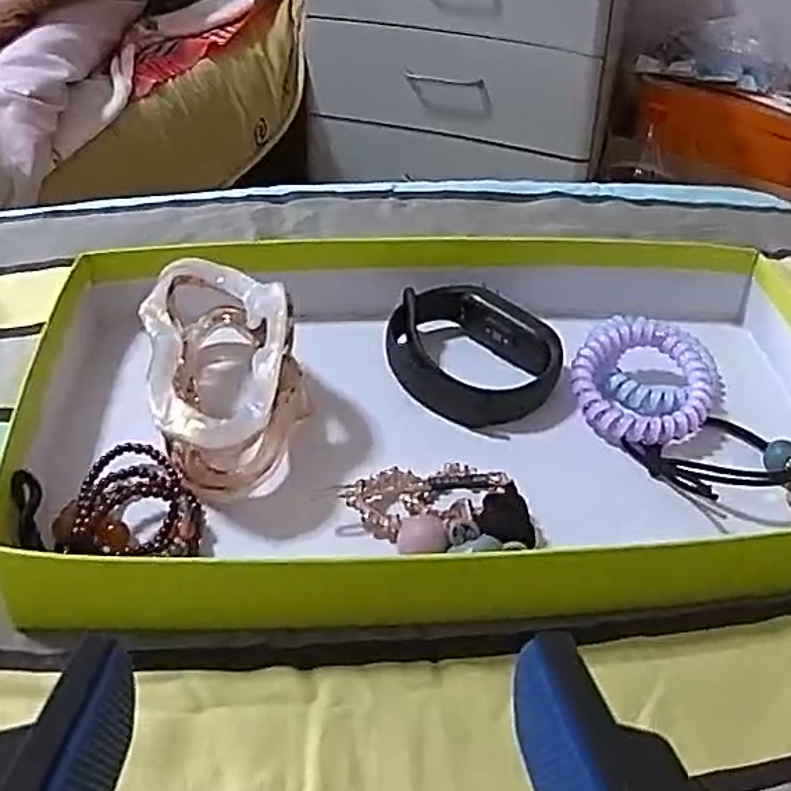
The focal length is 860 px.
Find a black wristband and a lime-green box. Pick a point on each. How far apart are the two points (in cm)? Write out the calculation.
Black wristband: at (490, 320), depth: about 30.4 cm
Lime-green box: at (344, 288), depth: about 32.3 cm
Difference in the image plane: about 5.4 cm
Depth difference = 32.3 - 30.4 = 1.9 cm
Distance = sqrt(difference in the image plane^2 + depth difference^2) = sqrt(5.4^2 + 1.9^2) = 5.7 cm
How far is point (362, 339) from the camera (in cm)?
31.7
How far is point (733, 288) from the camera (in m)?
0.33
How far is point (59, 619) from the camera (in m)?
0.22
